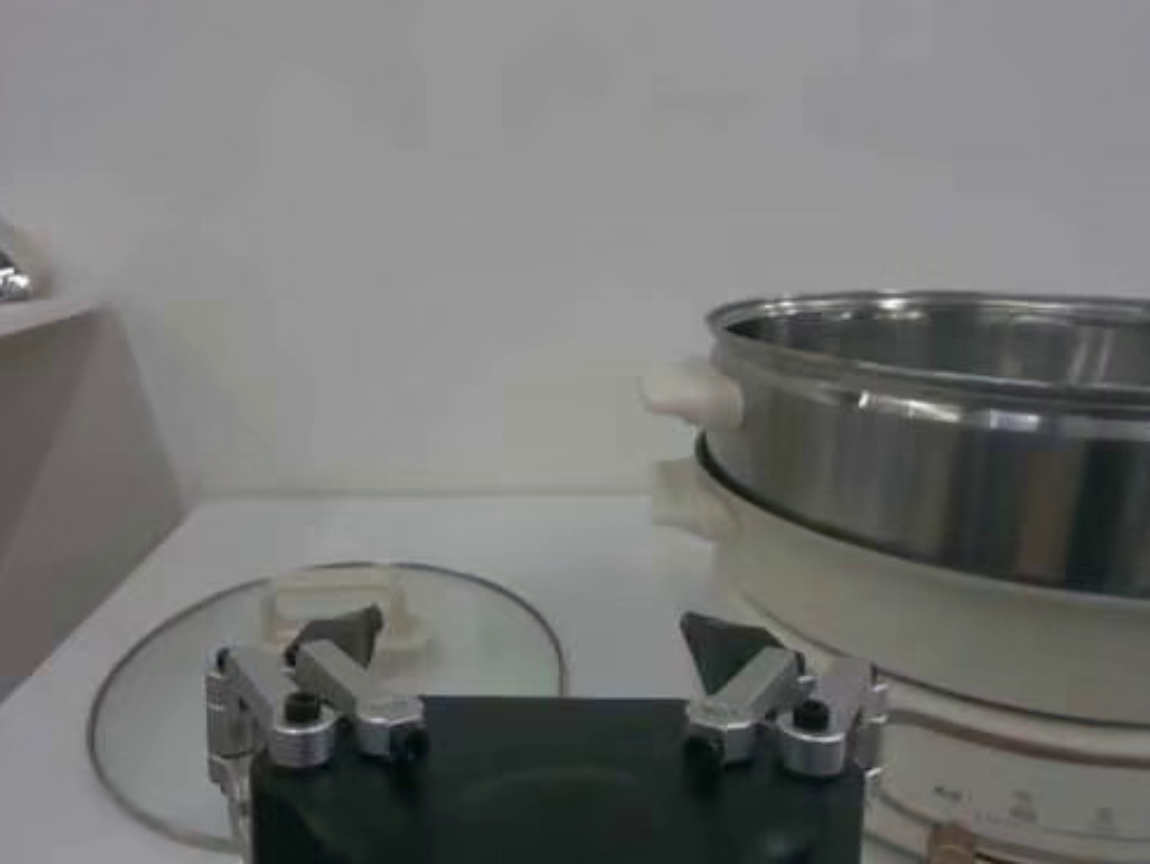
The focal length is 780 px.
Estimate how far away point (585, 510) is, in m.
0.723
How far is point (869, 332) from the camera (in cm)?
49.2
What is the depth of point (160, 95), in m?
0.667
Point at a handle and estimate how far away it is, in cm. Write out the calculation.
Position in the image: (686, 390)
Edge pixels: (639, 393), (740, 393)
Apparent size = 740 - 639 = 101 px
True size ~ 4.6 cm
Depth = focal length * true size / apparent size = 780 * 4.6 / 101 = 35.5 cm
